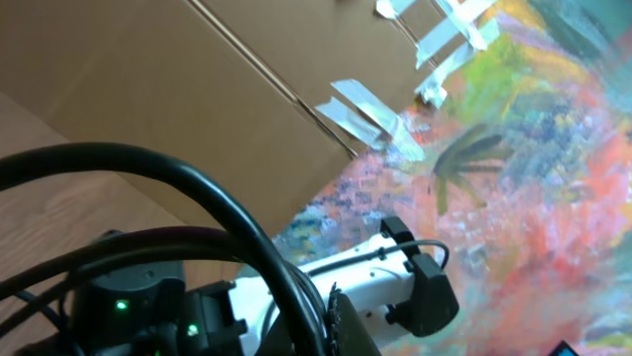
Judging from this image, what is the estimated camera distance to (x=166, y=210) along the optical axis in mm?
927

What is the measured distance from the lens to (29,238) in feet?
1.87

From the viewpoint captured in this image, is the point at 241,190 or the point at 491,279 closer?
the point at 241,190

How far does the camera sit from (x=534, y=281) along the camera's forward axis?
1.22 m

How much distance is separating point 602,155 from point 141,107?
51.78 inches

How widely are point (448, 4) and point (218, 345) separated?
892 millimetres

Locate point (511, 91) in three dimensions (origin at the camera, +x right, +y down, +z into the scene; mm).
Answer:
(538, -239, 971)

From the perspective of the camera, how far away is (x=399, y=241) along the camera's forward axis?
1.319ft

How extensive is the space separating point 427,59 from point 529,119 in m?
0.37

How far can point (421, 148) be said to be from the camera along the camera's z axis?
38.92 inches

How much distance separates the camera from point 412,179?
1.02 m

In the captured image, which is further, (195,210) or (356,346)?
(195,210)

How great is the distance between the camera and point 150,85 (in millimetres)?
825

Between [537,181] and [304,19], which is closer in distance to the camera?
[304,19]

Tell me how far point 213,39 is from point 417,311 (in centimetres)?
70.6

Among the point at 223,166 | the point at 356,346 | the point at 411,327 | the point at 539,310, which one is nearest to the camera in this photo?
the point at 356,346

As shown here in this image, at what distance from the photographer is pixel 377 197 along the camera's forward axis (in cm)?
102.0

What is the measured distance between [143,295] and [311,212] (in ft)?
2.50

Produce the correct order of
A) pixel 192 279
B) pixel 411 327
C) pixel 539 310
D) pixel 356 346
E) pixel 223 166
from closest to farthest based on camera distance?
pixel 356 346 < pixel 411 327 < pixel 192 279 < pixel 223 166 < pixel 539 310

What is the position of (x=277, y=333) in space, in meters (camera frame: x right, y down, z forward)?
(-0.007, 0.030, 0.069)

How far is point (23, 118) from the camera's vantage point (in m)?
0.78

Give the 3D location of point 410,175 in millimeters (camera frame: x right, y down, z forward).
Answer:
(269, -8, 1012)

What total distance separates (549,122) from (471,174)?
271mm
